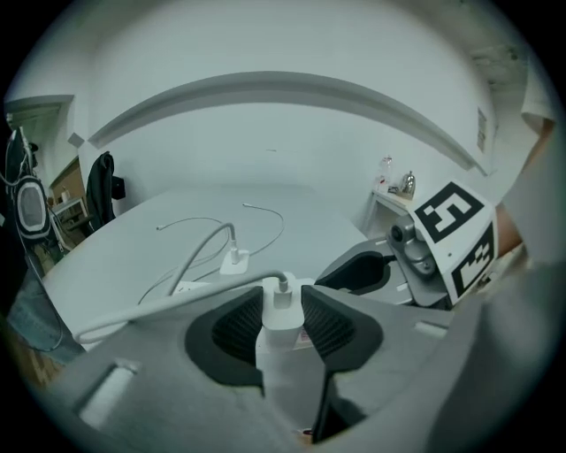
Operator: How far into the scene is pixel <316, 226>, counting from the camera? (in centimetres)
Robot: 40.4 cm
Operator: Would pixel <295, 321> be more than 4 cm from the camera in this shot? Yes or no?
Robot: yes
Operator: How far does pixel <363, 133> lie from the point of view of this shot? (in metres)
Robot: 0.818 m
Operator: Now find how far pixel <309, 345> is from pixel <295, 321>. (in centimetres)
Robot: 7.9 cm
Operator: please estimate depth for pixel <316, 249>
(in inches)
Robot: 12.0 in
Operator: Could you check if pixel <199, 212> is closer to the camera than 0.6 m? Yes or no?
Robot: yes
